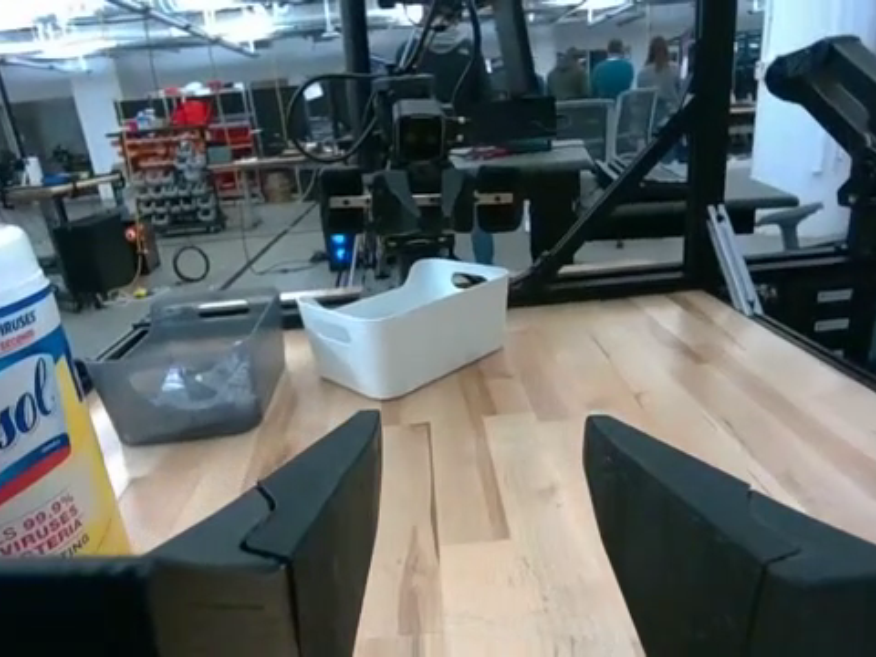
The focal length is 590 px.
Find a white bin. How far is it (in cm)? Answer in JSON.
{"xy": [391, 340], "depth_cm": 51.4}
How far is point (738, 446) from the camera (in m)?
0.429
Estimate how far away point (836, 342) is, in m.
0.792
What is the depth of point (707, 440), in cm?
44.0
